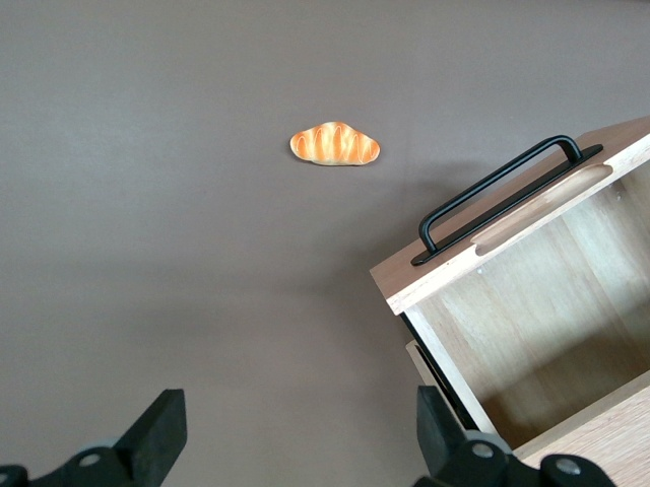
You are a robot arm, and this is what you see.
Which way and how far, horizontally and vertically, to line the fingers up with the handle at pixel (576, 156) in cm?
=> 24.6 cm to the right; 10.3 cm up
What's the distance to the handle from the camera position in cm?
=> 36.6 cm
